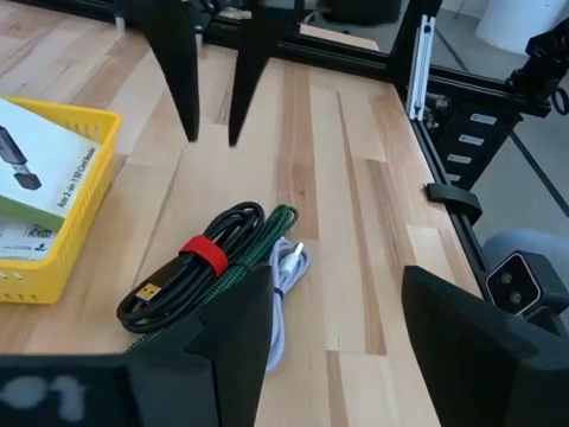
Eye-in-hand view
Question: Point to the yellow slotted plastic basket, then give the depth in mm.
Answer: (80, 208), 235 millimetres

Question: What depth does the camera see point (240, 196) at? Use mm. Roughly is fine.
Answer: ~349 millimetres

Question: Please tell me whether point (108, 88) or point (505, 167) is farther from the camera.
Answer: point (505, 167)

